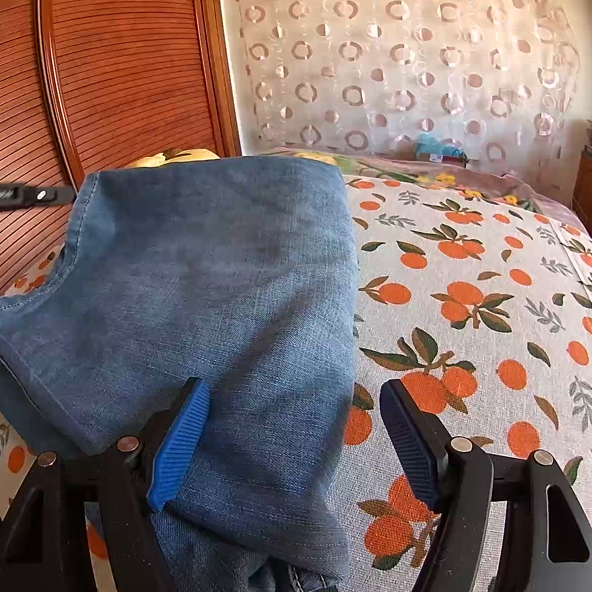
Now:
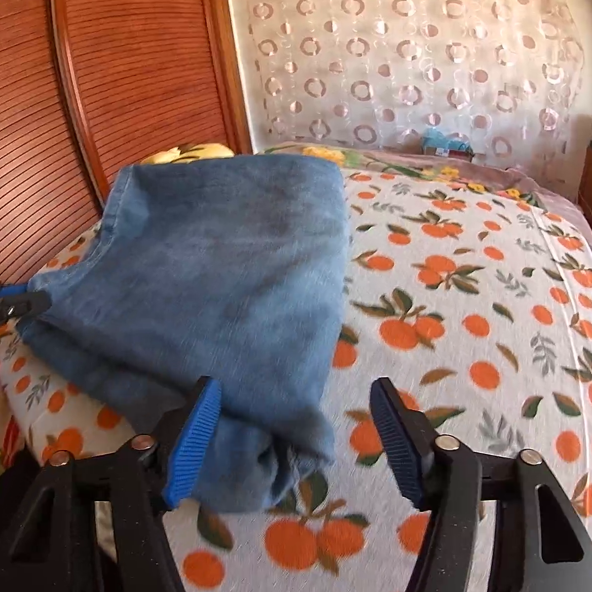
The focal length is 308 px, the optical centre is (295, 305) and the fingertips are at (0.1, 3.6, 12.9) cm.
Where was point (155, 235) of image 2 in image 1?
[122, 254]
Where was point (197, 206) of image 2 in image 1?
[170, 220]
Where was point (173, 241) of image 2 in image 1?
[141, 267]
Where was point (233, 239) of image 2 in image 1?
[211, 265]
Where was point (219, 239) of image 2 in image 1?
[195, 265]
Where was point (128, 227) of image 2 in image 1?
[93, 245]
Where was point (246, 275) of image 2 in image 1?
[228, 322]
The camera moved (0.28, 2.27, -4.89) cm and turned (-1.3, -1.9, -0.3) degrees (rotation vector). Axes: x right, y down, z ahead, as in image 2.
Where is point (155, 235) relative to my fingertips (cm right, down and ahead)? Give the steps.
Match in image 1: (122, 254)
Lens distortion: too large to triangulate
Depth by eye ≈ 27.0 cm
Right of the camera ≈ -13.5 cm
Down from the camera ≈ -6.9 cm
From the fingertips = (right, down, depth) − fingertips = (-13.5, -6.9, 27.0) − (0.1, 3.6, 12.9) = (-13.6, -10.5, 14.1) cm
Would closing now pinch that exact spot? no
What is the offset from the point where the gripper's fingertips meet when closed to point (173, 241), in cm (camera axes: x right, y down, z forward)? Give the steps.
Match in image 1: (141, 267)
Lens distortion: too large to triangulate
Depth by eye ≈ 25.1 cm
Right of the camera ≈ -10.6 cm
Down from the camera ≈ -5.6 cm
From the fingertips = (right, down, depth) − fingertips = (-10.6, -5.6, 25.1) − (0.1, 3.6, 12.9) = (-10.7, -9.2, 12.2) cm
Would closing now pinch that exact spot? no
